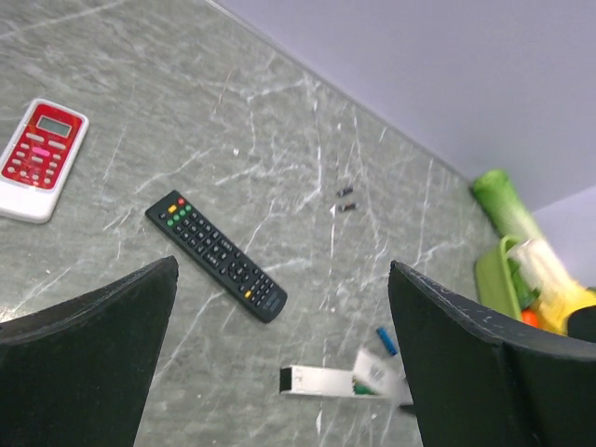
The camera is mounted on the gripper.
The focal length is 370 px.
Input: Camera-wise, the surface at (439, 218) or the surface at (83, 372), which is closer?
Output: surface at (83, 372)
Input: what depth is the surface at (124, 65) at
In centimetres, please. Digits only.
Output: 46.9
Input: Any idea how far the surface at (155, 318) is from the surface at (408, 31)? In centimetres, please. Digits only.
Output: 69.4
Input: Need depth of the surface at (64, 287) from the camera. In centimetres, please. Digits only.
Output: 33.2
